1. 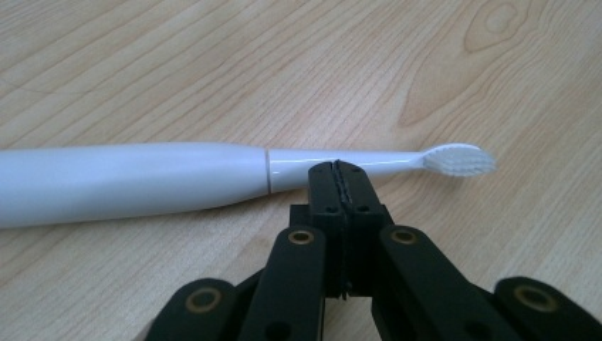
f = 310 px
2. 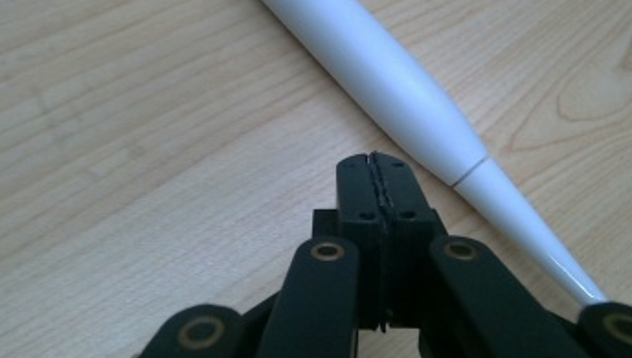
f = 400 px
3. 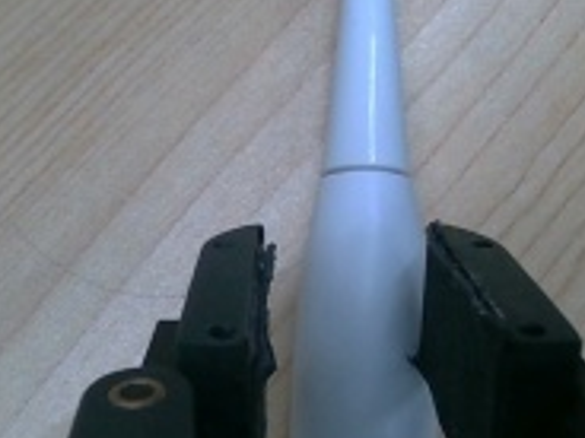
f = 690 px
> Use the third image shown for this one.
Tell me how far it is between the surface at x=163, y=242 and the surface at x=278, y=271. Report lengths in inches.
0.9 inches or so.
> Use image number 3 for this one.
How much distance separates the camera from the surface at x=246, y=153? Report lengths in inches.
The depth is 5.4 inches.
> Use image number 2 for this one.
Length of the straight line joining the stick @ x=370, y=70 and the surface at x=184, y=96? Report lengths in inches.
I'd say 2.6 inches.
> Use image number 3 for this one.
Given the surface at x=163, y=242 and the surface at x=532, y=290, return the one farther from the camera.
Looks like the surface at x=163, y=242.
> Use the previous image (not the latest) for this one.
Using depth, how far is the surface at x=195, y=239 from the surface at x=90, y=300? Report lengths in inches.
Somewhere around 1.3 inches.
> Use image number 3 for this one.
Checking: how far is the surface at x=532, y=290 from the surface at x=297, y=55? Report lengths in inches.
That's roughly 3.0 inches.
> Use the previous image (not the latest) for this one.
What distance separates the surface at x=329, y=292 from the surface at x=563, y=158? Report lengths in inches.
Roughly 5.0 inches in a straight line.
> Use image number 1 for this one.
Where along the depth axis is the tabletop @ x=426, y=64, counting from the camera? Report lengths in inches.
Around 5.7 inches.
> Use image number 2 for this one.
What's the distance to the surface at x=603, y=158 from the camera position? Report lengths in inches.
It's 5.8 inches away.
